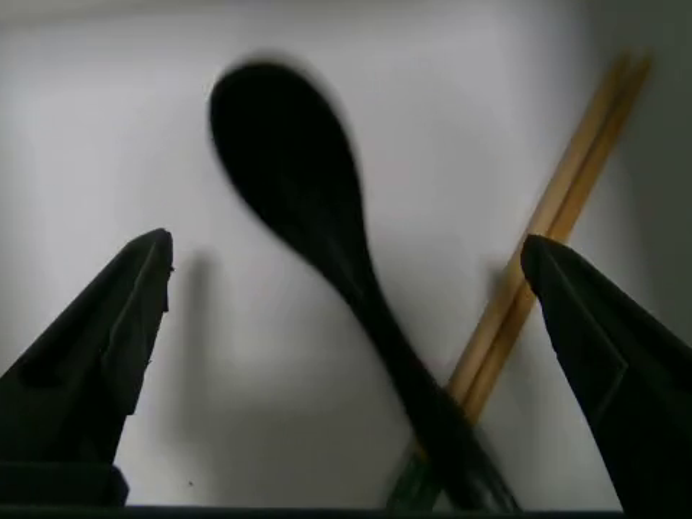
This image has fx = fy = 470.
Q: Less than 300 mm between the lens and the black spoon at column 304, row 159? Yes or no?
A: yes
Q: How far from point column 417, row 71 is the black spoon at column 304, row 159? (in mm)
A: around 54 mm
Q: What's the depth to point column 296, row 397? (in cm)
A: around 15.6 cm
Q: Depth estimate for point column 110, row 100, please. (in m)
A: around 0.151 m
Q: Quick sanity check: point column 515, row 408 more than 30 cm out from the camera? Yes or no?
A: no
